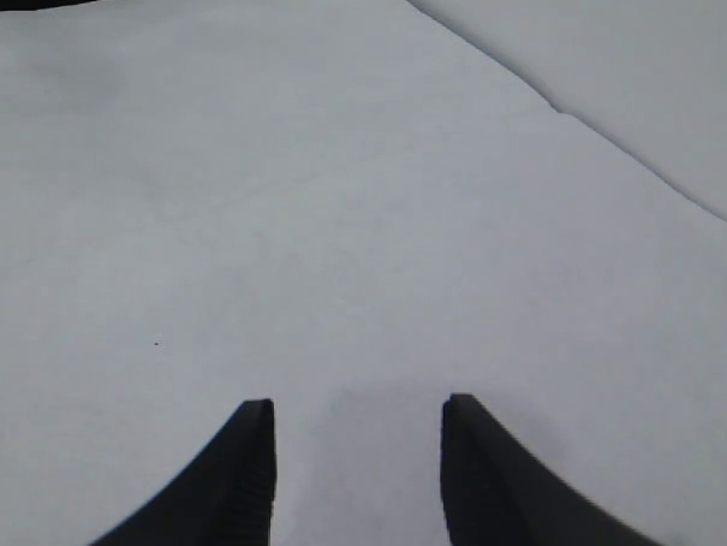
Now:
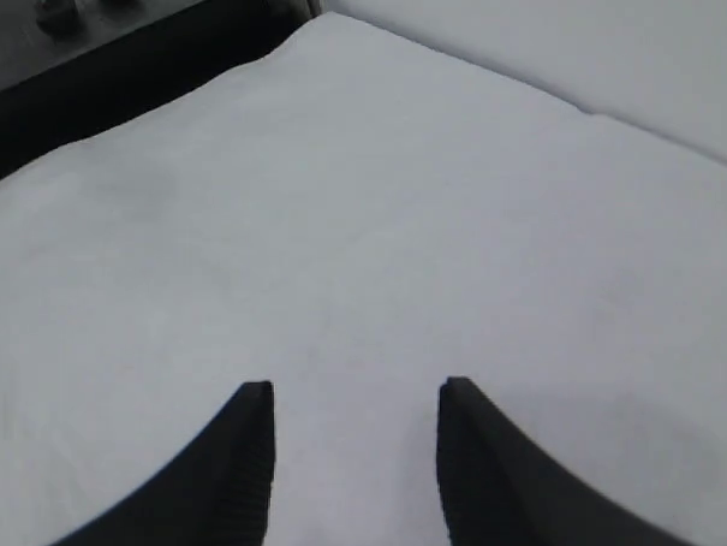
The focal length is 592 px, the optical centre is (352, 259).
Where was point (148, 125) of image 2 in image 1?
[101, 13]
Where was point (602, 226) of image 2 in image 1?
[548, 220]
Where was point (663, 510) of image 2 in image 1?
hidden
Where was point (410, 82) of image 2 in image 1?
[389, 36]
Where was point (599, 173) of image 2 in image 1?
[554, 169]
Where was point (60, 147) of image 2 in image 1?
out of view
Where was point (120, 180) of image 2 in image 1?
[60, 65]
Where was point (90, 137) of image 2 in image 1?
[34, 10]
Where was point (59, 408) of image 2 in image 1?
out of view
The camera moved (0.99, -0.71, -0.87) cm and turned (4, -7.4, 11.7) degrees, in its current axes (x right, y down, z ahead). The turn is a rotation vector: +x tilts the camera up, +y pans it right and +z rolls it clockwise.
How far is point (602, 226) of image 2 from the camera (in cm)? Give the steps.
In image 1: (548, 220)
Lens distortion: small
With the camera's turn undone = (548, 220) rotated by (-4, 7.4, -11.7) degrees = (627, 211)
Parallax in x = 627 - 602 = 25 px
Pixels from centre = 627 - 352 = 275 px
Depth = (focal length · move right - pixels from centre · move ahead) / parallax = (592 · 0.99 - 275 · (-0.87)) / 25 = (586.08 - (-239.25)) / 25 = 825.33 / 25 = 33.0 cm
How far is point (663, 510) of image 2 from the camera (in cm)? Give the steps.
In image 1: hidden, so can't triangulate
Estimated depth ≈ 21.4 cm
